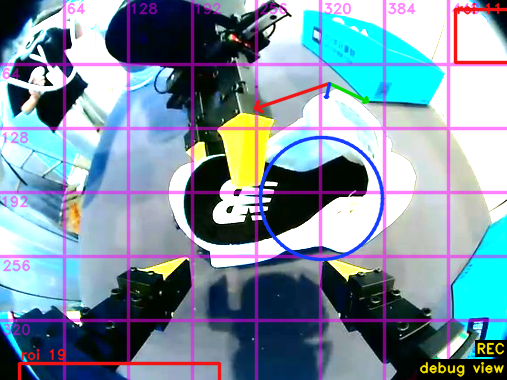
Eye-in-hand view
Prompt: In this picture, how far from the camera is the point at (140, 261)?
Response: Looks like 20.7 centimetres.

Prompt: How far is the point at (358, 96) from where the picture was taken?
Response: Roughly 32.1 centimetres from the viewpoint.

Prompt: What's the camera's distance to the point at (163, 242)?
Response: Somewhere near 21.7 centimetres.

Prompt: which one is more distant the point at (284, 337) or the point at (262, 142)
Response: The point at (284, 337) is further.

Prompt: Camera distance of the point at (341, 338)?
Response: Estimated at 14.5 centimetres.

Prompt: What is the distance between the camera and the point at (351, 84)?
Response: 33.2 centimetres or so.

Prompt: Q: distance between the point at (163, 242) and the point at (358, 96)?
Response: Estimated: 46.4 centimetres.

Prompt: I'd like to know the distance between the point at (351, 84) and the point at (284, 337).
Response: 49.2 centimetres

